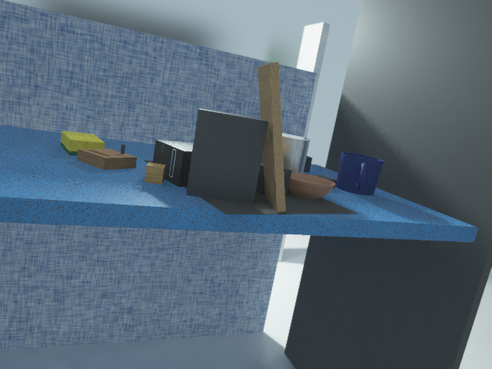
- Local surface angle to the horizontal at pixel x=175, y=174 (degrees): 90
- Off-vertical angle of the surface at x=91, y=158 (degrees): 1
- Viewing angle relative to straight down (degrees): 79
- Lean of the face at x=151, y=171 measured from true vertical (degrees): 0
